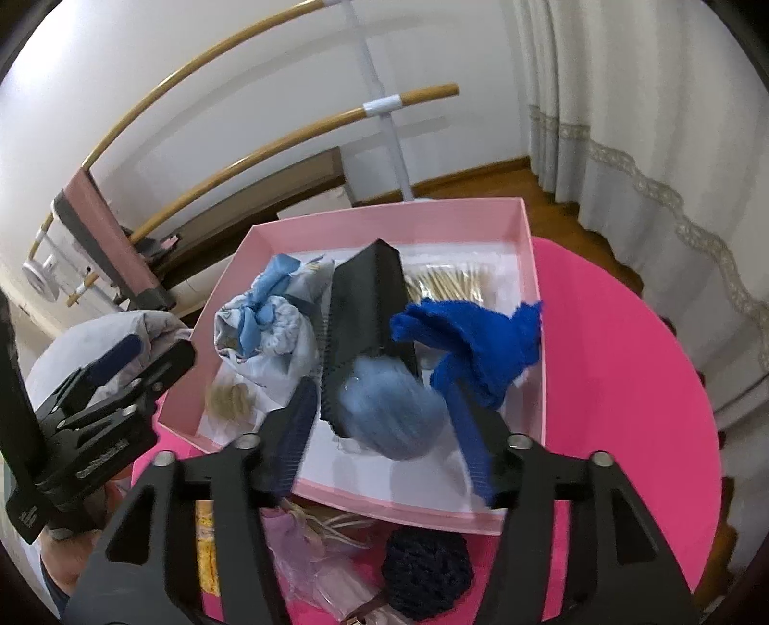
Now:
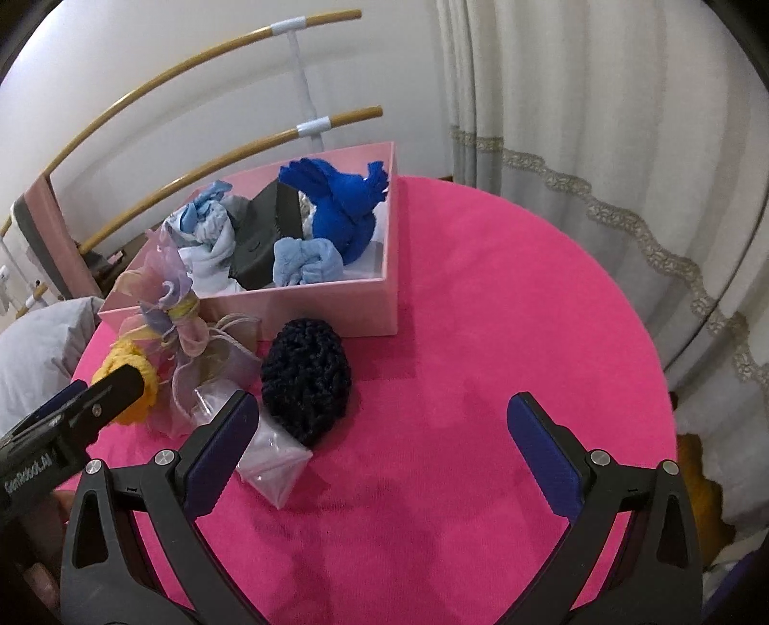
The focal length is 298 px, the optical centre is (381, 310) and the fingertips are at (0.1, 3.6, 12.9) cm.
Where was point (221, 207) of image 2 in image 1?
[290, 308]
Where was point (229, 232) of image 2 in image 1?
[308, 335]
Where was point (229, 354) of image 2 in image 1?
[337, 546]
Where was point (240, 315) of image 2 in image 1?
[351, 518]
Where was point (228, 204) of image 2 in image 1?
[299, 292]
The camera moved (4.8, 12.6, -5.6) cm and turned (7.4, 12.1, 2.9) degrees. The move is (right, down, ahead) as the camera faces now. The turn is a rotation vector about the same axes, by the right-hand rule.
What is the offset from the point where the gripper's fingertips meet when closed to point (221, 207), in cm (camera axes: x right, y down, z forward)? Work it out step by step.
Same point in image 1: (290, 308)
Lens distortion: too large to triangulate
Depth ~ 24.1 cm
Right of the camera ~ -15.2 cm
Down from the camera ~ -9.8 cm
From the fingertips = (right, down, depth) - fingertips = (-15.2, -9.8, 24.1) - (0.1, 3.6, 12.9) = (-15.3, -13.4, 11.2) cm
Would closing now pinch that exact spot? no
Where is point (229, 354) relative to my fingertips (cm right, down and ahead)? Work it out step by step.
Same point in image 1: (337, 546)
Lens distortion: too large to triangulate
Depth ~ 16.1 cm
Right of the camera ~ -9.2 cm
Down from the camera ~ 2.6 cm
From the fingertips = (right, down, depth) - fingertips = (-9.2, 2.6, 16.1) - (0.1, 3.6, 12.9) = (-9.3, -1.0, 3.2) cm
Would closing now pinch that exact spot? no
